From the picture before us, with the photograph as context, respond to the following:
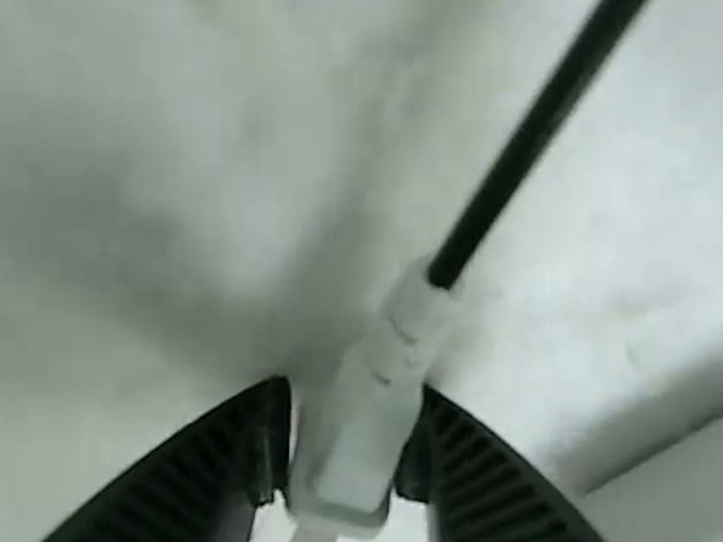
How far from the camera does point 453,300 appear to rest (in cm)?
9.4

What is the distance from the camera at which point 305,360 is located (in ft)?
0.37

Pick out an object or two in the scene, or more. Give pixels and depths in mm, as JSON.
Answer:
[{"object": "plug", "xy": [357, 400], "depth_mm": 106}]

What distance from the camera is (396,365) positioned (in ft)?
0.33

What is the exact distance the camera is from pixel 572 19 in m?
0.08

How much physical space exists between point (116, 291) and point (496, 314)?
0.05 metres

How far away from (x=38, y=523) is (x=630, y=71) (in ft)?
0.41

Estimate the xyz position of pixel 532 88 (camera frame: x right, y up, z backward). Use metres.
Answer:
(0.018, 0.020, -0.085)

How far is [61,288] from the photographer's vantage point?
0.10 m

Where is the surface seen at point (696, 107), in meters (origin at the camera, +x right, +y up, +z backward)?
(0.036, 0.018, -0.087)

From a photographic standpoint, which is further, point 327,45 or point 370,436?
point 370,436

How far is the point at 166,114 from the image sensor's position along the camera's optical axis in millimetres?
88

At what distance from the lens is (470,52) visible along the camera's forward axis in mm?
83

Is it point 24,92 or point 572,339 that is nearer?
point 24,92

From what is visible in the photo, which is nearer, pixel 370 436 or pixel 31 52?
pixel 31 52

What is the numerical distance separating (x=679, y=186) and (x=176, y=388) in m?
0.07

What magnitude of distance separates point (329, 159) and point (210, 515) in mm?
46

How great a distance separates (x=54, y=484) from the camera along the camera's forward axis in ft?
0.43
